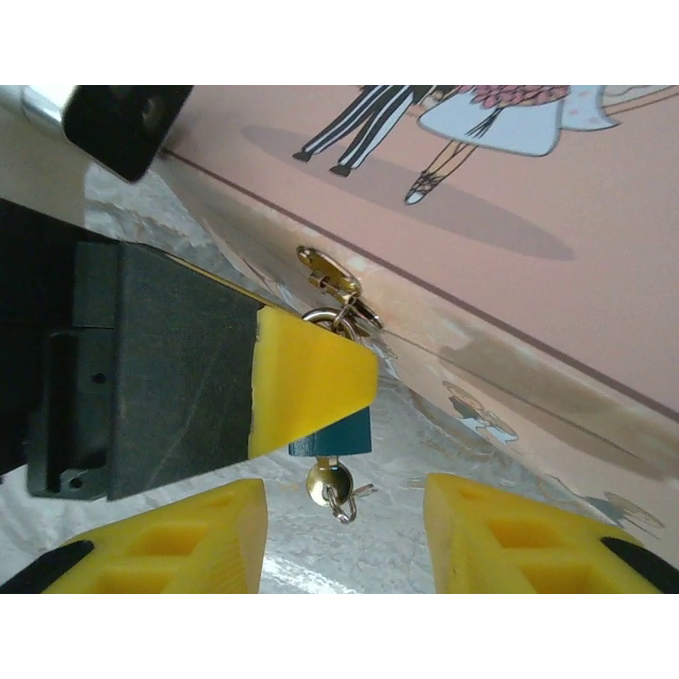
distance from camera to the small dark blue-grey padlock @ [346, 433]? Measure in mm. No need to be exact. approx. 116 mm
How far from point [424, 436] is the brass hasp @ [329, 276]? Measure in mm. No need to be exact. approx. 129 mm
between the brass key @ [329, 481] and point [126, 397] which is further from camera the brass key @ [329, 481]
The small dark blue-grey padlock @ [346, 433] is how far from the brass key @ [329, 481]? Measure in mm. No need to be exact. approx. 17 mm
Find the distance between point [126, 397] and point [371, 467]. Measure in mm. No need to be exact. approx. 156 mm
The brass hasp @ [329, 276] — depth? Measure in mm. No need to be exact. approx. 117 mm
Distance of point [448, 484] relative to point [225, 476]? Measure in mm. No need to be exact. approx. 196 mm
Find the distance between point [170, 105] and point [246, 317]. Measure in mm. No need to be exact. approx. 79 mm
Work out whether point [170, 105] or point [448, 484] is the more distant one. point [170, 105]
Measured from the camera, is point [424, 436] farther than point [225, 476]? no
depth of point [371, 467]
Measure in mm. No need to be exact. approx. 222 mm
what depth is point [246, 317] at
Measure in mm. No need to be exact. approx. 94 mm
